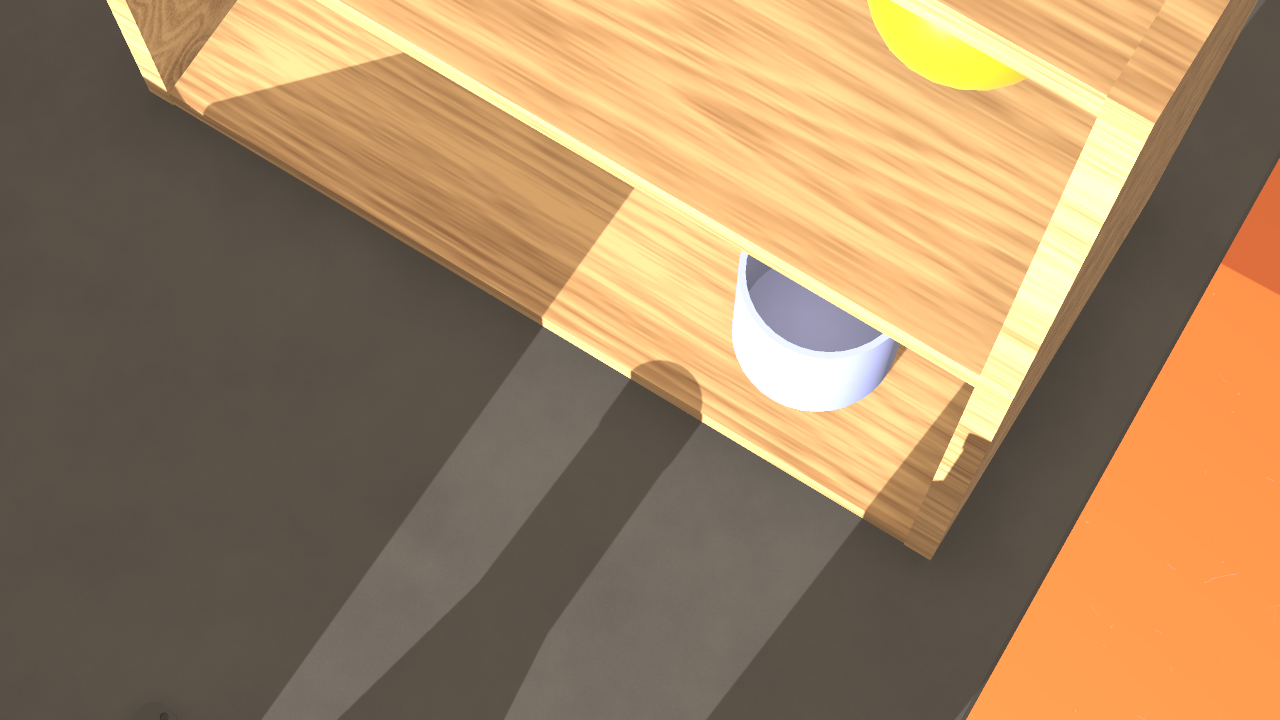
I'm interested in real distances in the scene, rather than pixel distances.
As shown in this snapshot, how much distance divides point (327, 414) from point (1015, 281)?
0.38 m

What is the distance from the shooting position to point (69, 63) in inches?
46.25

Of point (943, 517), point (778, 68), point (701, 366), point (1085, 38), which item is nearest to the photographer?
point (1085, 38)

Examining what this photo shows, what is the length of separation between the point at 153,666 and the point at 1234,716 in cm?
114.7

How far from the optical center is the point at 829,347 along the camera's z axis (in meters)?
1.11

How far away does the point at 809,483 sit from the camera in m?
1.11

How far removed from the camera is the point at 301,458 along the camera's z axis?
111.8cm

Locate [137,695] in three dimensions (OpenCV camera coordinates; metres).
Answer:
(-0.219, 0.146, 1.087)

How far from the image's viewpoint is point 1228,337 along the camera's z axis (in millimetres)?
2090

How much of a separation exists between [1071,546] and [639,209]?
0.99 metres

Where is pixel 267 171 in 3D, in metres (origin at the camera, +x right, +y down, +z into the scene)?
(-0.173, -0.087, 1.159)

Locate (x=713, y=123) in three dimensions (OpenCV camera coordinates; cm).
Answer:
(2.6, -8.4, 88.7)

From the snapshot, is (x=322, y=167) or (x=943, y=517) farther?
(x=322, y=167)

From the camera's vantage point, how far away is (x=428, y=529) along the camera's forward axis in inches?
43.66

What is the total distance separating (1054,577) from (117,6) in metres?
1.16

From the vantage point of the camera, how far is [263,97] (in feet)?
3.79

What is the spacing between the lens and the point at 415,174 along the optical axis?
1144 mm

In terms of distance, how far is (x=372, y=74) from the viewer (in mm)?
1158

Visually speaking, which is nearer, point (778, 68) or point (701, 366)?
point (778, 68)

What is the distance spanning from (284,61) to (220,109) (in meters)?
0.04

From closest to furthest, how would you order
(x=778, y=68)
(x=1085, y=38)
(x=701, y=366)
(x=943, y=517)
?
(x=1085, y=38) < (x=778, y=68) < (x=943, y=517) < (x=701, y=366)

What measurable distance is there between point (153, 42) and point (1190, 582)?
1.18 metres

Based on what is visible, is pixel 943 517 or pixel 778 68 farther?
pixel 943 517
